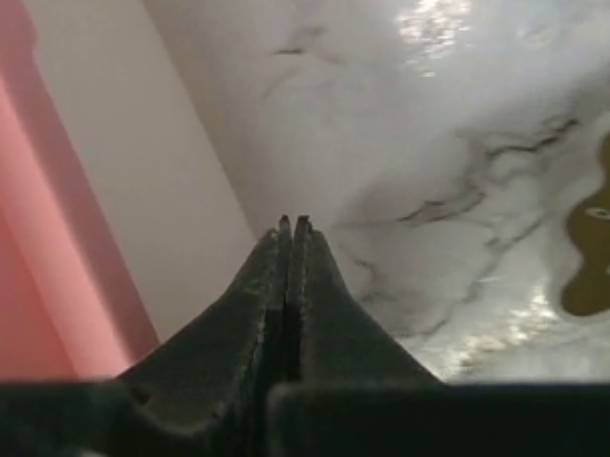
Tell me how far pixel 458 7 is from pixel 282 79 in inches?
1.86

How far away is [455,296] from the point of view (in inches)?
7.54

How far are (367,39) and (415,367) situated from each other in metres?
0.109

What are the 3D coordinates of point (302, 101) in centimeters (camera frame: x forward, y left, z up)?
(19.1, 0.0, 3.1)

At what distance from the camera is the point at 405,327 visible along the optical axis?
0.200 m

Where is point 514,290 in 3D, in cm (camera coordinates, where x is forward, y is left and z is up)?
(18.5, -4.9, -1.4)

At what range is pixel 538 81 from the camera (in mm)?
165

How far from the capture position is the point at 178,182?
0.196m

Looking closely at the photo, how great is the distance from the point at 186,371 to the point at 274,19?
12.0 centimetres

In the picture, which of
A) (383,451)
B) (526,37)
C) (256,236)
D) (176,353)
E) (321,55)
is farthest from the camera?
(256,236)

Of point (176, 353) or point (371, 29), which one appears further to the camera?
point (371, 29)

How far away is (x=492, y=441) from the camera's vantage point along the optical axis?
0.034m

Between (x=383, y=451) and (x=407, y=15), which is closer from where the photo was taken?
(x=383, y=451)

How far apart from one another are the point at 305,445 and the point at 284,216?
167mm

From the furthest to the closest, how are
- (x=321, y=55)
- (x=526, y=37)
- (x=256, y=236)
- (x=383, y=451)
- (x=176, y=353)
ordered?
(x=256, y=236)
(x=321, y=55)
(x=526, y=37)
(x=176, y=353)
(x=383, y=451)

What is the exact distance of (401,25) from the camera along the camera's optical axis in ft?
0.570

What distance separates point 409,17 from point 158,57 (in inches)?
2.63

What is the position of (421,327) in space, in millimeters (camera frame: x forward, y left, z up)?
(198, -29, -24)

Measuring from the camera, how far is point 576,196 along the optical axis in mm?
148

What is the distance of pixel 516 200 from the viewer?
17.7 centimetres

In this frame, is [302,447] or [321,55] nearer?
[302,447]

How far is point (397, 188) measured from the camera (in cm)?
18.8

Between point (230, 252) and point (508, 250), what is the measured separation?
2.72 inches
